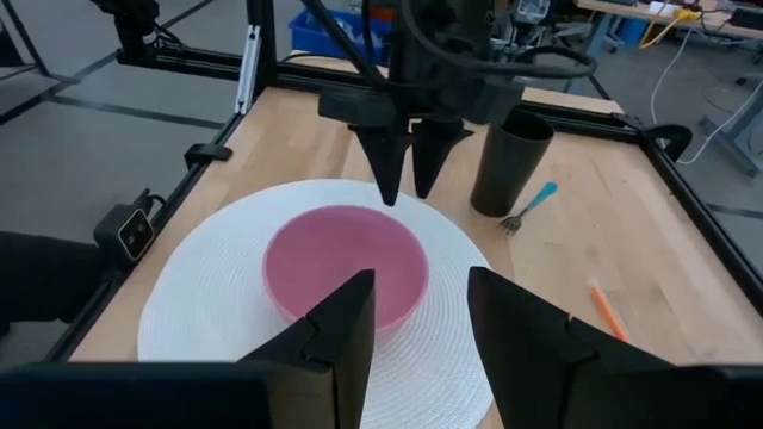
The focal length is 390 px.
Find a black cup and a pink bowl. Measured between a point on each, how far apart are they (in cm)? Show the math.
Black cup: pixel (518, 141), depth ≈ 44.0 cm
Pink bowl: pixel (340, 240), depth ≈ 40.2 cm
Gap in the image plane ≈ 22.8 cm
Depth gap = 44.0 − 40.2 = 3.8 cm
Total distance = √(gap in the image plane² + depth gap²) = √(22.8² + 3.8²) = 23.1 cm
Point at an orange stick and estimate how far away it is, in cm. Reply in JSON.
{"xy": [608, 315], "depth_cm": 42.7}
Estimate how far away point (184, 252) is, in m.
0.42
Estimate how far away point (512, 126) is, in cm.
48.8
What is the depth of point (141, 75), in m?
2.36
